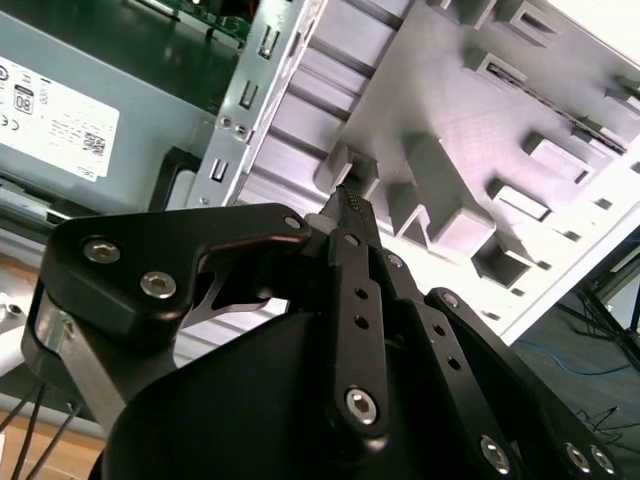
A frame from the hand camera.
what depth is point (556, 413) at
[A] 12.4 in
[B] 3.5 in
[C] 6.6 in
B

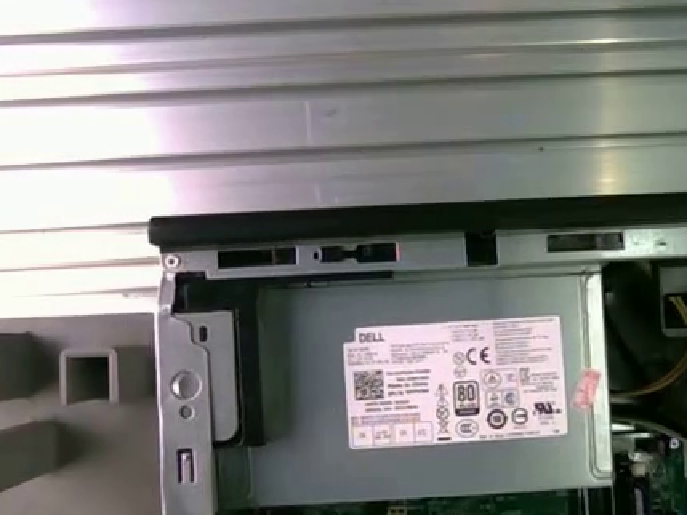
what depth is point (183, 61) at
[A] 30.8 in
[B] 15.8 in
B

